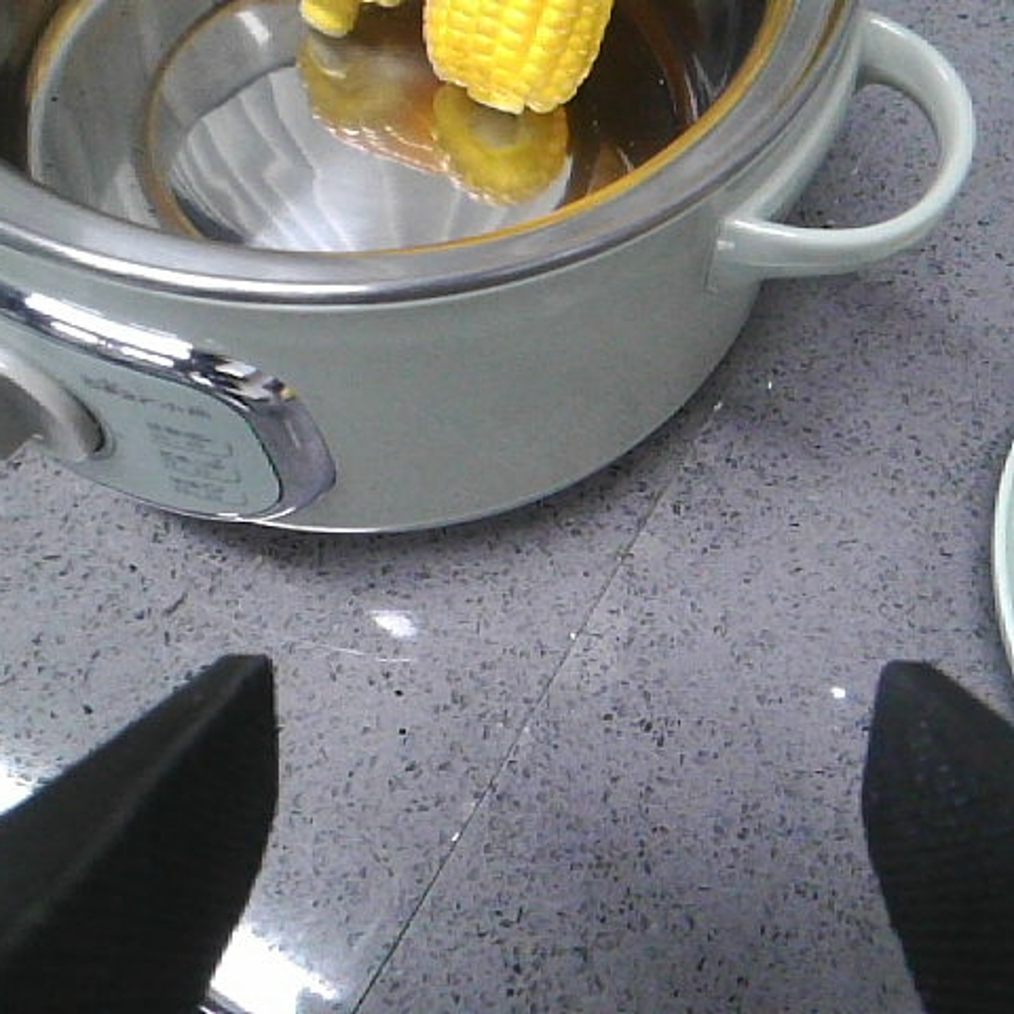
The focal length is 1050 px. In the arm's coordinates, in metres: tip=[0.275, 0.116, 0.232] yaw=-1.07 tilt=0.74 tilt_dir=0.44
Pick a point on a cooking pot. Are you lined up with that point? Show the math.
Cooking pot: at (218, 368)
Spot straight below the gripper: (533, 819)
Offset right in the picture ≈ -0.066 m
Offset up in the picture ≈ 0.075 m
Picture right, in the arm's axes = (cos(yaw), sin(yaw)) = (cos(-1.07), sin(-1.07)) = (0.480, -0.877)
Picture up, in the arm's axes = (-sin(yaw), cos(yaw)) = (0.877, 0.480)
Move = offset right · picture right + offset up · picture up = -0.066 · (0.480, -0.877) + 0.075 · (0.877, 0.480) = (0.034, 0.094) m
New position = tip + move = (0.275, 0.116) + (0.034, 0.094) = (0.309, 0.210) m
Length of the move = √(0.034² + 0.094²) = 0.100 m
Lined up (within 0.02 m)? 0.100 ≥ 0.02, so no
